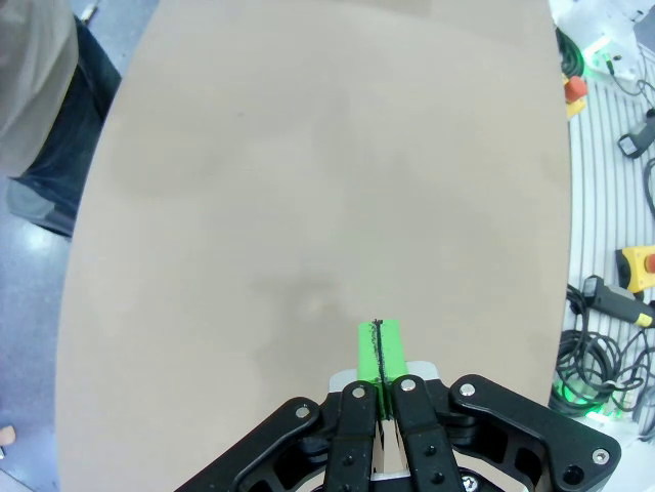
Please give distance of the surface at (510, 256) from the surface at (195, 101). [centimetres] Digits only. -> 40.3
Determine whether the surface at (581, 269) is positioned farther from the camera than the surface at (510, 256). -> yes
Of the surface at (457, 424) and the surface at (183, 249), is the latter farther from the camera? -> yes
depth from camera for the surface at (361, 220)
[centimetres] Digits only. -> 38.3
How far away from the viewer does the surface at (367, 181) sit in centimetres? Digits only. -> 38.7
